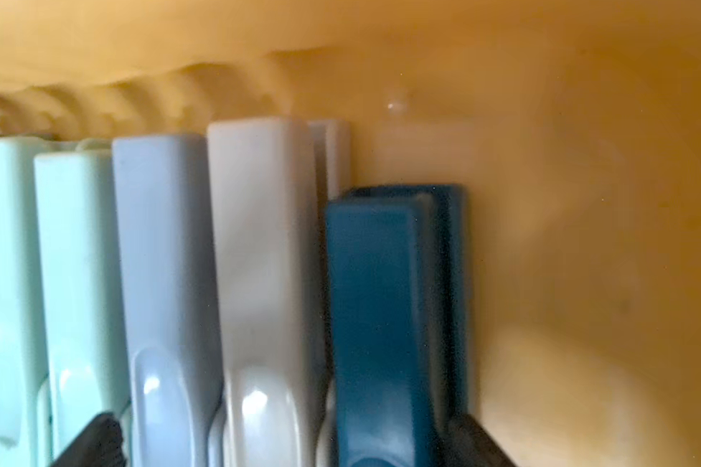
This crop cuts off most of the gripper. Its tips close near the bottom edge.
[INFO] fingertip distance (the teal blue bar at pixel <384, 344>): 3 centimeters
